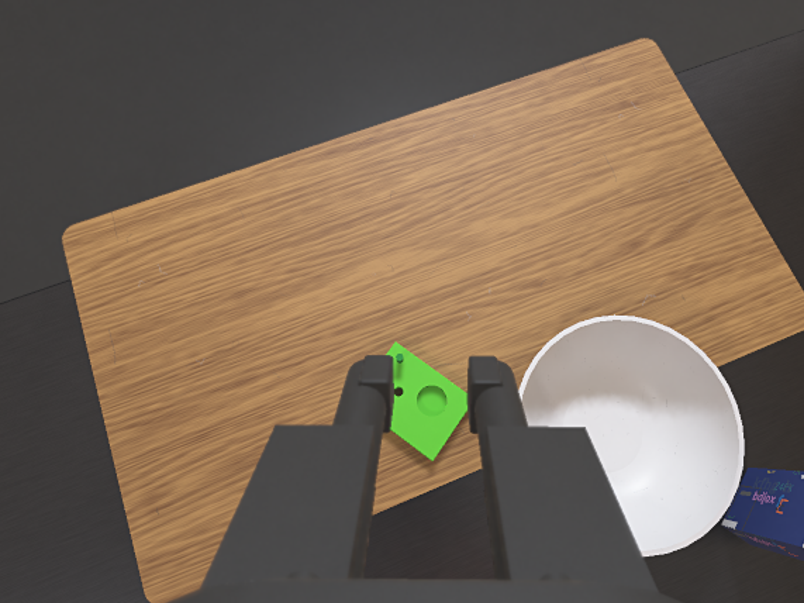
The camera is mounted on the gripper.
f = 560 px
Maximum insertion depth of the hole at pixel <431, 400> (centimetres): 0.5
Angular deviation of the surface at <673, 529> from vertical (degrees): 19
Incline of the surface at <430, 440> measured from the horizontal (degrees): 0
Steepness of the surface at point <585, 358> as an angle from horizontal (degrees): 46
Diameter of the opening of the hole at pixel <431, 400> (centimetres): 2.1
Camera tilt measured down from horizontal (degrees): 76
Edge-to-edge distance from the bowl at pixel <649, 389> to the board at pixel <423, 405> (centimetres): 3.4
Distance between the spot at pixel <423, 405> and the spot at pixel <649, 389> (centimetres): 15.6
